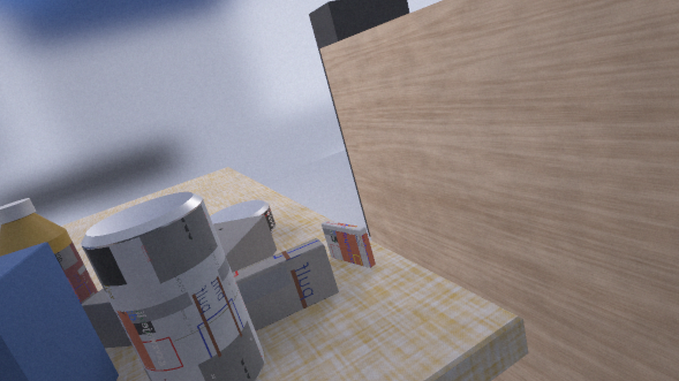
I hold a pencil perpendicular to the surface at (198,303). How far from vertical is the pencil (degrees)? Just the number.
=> 90
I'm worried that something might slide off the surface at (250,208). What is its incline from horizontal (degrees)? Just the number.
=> 1
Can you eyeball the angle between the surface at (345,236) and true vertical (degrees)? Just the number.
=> 0
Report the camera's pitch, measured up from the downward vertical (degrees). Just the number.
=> 73
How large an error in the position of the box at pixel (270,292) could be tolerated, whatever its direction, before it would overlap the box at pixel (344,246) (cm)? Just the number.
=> 3.2
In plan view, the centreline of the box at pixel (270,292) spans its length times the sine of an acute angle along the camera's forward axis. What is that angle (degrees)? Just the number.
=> 22
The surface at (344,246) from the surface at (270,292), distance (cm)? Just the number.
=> 8.6
